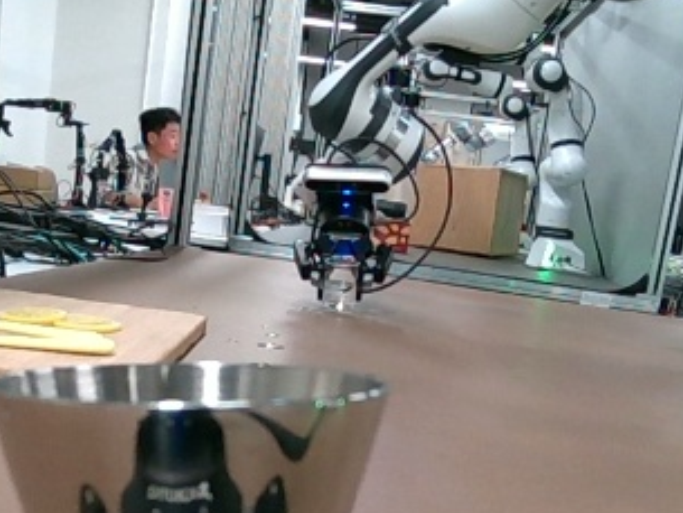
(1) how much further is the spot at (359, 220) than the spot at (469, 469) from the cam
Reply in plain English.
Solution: From the viewpoint, the spot at (359, 220) is farther than the spot at (469, 469) by approximately 23.3 in.
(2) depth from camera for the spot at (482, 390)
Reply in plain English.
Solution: The spot at (482, 390) sits 30.2 in from the camera.
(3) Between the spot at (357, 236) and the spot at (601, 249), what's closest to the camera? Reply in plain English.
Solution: Between the spot at (357, 236) and the spot at (601, 249), the lens is nearest to the spot at (357, 236).
